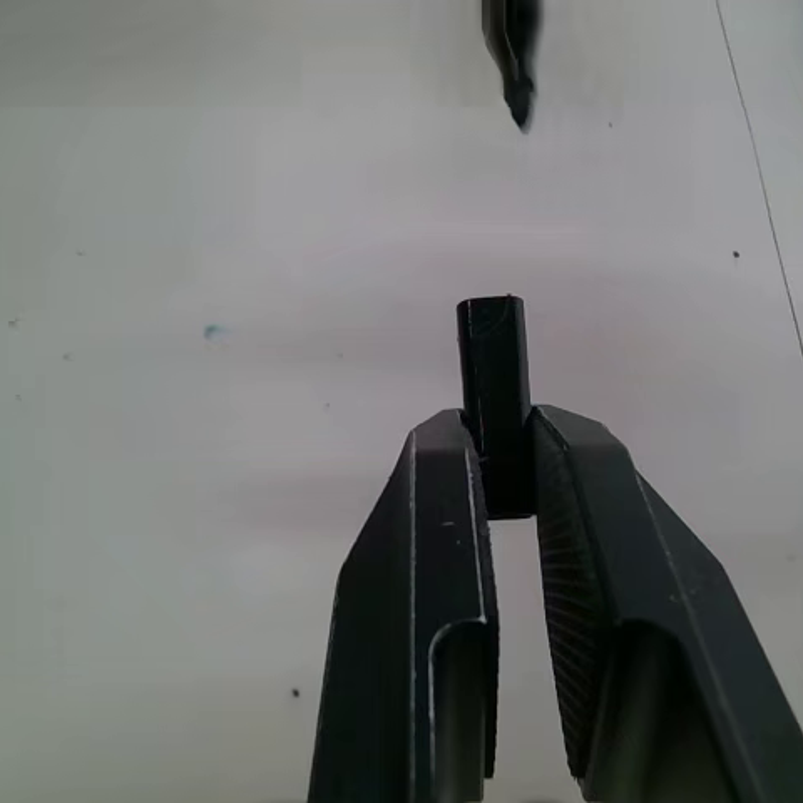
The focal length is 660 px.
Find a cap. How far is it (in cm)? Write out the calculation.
Pixel: (492, 360)
Edges: (488, 298), (505, 516)
Span in the image = sqrt((505 - 488)**2 + (516 - 298)**2) = 219 px
True span ~ 3.3 cm
Distance = focal length * true span / span in the image = 660 * 3.3 / 219 = 9.9 cm
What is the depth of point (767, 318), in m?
0.245
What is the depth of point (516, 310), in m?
0.100
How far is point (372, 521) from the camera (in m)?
0.072
